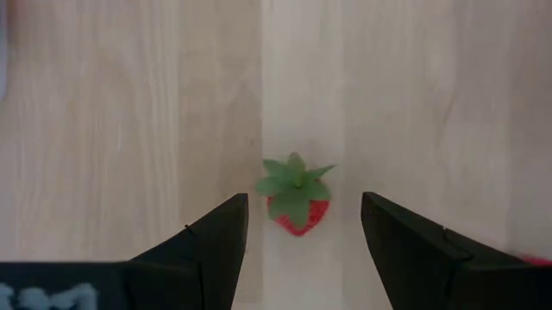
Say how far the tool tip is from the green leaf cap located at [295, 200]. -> about 3.1 centimeters
